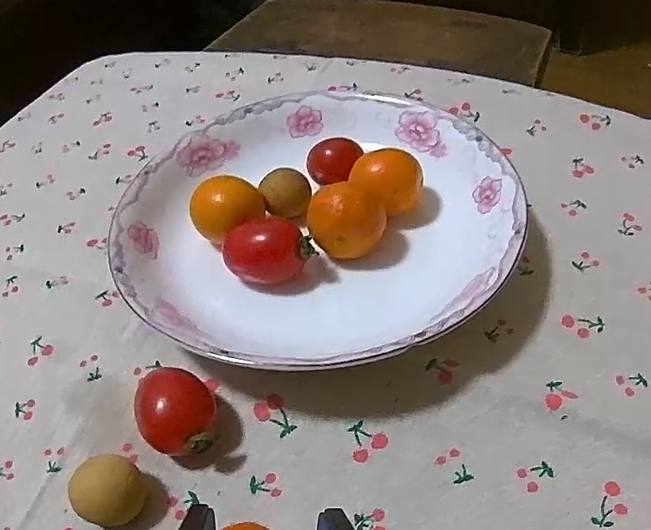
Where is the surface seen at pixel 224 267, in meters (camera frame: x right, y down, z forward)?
(-0.047, 0.001, 0.277)

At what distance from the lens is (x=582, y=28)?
0.967 meters

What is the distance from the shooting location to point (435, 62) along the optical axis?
441 millimetres

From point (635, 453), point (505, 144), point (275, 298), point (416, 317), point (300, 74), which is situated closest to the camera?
point (635, 453)

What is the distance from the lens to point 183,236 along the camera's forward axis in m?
0.288

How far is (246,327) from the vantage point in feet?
0.818

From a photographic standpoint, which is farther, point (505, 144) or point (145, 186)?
point (505, 144)

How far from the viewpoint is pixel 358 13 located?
1.729ft

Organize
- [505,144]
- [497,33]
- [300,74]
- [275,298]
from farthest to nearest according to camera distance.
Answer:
[497,33] → [300,74] → [505,144] → [275,298]

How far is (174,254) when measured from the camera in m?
0.279

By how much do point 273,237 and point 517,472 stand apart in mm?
137

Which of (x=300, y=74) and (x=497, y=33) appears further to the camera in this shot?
(x=497, y=33)

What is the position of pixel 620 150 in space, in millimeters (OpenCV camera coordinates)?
(177, -76, 323)

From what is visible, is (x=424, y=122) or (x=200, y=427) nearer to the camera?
(x=200, y=427)

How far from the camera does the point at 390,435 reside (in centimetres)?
21.5

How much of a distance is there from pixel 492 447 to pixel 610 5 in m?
1.320

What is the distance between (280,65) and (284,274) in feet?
0.754

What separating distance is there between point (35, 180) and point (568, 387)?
34.4cm

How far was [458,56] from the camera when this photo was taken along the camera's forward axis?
44.7cm

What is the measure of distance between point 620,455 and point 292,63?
342 millimetres

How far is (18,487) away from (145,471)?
0.059 m

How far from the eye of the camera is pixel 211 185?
27.4cm

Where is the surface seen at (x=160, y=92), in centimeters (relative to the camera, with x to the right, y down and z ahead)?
(-12.2, -13.6, 43.1)
